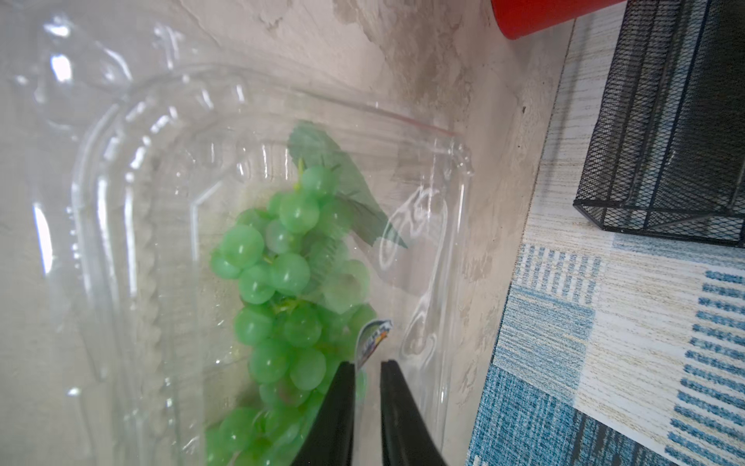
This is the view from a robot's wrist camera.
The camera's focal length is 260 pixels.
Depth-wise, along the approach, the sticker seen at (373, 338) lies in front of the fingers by 17 millimetres.
